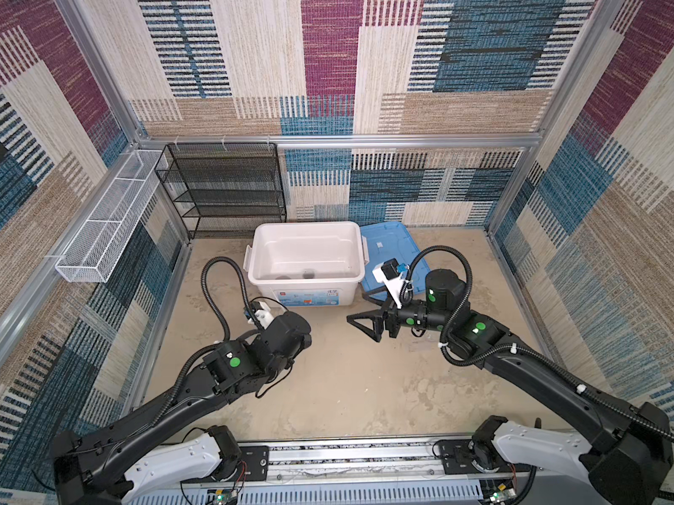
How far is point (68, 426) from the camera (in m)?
0.69
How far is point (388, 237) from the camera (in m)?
1.22
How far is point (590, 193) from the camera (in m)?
0.81
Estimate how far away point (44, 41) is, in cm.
65.6
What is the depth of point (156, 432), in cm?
42.5
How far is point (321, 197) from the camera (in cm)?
116.7
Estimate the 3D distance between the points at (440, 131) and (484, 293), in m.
0.54
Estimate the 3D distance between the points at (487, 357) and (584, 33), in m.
0.86
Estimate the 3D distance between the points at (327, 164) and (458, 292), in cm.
68.4
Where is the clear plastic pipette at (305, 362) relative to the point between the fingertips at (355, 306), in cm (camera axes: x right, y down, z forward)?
-12.4, 18.6, 20.2
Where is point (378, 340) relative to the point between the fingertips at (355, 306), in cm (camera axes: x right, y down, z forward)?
3.9, 5.8, -7.1
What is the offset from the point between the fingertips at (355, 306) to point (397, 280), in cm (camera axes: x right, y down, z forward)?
7.3, -6.1, -8.3
